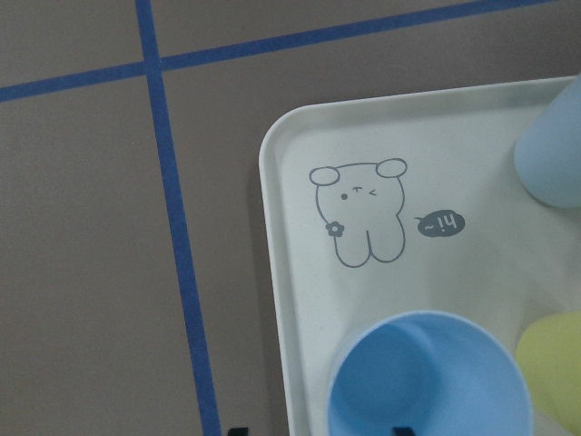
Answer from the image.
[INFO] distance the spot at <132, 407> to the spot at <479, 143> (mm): 256
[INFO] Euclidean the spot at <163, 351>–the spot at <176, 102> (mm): 152
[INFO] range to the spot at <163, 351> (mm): 239
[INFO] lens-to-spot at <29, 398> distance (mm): 233
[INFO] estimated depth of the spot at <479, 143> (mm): 262
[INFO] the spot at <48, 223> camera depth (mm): 251
